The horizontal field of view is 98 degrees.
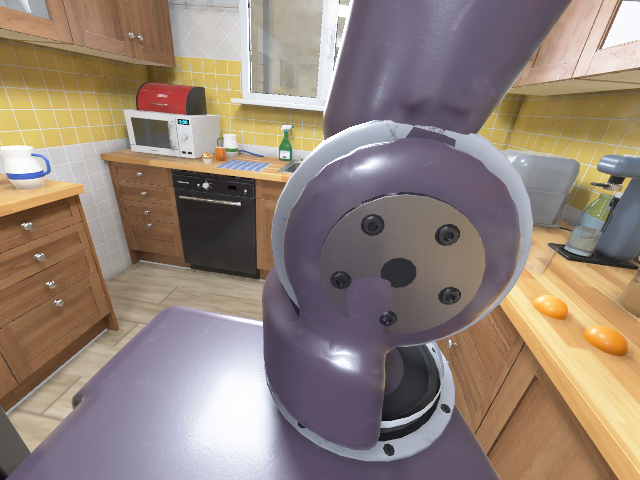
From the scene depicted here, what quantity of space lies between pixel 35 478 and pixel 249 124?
8.031 feet

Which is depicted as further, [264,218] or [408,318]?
[264,218]

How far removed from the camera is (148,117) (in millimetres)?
1897

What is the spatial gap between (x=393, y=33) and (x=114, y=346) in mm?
2040

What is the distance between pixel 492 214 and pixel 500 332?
3.089 ft

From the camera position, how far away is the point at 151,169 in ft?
6.413

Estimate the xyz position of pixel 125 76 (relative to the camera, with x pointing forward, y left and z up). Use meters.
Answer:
(2.035, 1.421, 1.194)

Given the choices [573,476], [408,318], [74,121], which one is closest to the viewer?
[408,318]

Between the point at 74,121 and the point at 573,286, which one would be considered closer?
the point at 573,286

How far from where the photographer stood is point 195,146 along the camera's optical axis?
6.417 feet

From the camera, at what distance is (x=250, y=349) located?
0.196 m

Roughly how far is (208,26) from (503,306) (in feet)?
8.307

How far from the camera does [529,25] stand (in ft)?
0.257

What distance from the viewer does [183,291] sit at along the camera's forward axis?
6.848ft

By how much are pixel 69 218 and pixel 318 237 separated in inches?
66.67

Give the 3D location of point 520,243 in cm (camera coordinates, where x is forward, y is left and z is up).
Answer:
(10.3, -7.4, -0.1)

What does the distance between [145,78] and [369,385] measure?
2.867 m

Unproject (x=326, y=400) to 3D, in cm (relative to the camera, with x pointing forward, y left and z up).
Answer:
(12.7, -0.3, -7.3)

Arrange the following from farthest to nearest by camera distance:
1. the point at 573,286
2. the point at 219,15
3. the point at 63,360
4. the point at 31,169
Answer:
the point at 219,15 > the point at 63,360 > the point at 31,169 > the point at 573,286

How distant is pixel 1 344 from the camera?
1115 millimetres

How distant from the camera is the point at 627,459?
408 mm

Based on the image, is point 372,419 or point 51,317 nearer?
point 372,419

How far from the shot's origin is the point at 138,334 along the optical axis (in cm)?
20.3
